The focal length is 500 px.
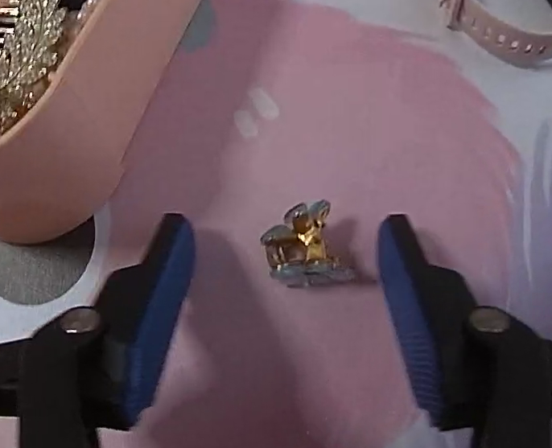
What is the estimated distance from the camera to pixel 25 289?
13.2 cm

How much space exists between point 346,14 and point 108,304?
0.417 ft

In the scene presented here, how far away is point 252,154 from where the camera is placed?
5.67 inches

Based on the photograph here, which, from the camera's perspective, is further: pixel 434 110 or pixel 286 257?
pixel 434 110

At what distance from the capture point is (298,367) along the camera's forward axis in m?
0.12

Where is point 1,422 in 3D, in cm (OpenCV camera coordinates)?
(-7.7, 6.3, 11.9)

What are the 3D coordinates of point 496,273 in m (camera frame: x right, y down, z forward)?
(0.061, 0.017, 0.131)

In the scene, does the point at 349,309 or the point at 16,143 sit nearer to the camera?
the point at 16,143

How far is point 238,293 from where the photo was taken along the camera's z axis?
13.1 cm

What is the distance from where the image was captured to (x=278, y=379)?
125 mm

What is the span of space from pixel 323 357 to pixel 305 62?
92 mm

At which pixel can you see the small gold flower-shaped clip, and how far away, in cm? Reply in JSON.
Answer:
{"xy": [304, 256], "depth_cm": 12.4}

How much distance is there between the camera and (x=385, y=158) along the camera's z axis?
14.2 centimetres

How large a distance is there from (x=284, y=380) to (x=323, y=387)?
1.0cm

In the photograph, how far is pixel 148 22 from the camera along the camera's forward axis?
128mm

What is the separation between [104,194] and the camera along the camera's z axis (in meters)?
0.14

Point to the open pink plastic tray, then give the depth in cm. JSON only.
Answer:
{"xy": [171, 4], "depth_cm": 14.0}

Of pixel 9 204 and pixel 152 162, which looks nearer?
pixel 9 204

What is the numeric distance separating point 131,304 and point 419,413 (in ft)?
0.26
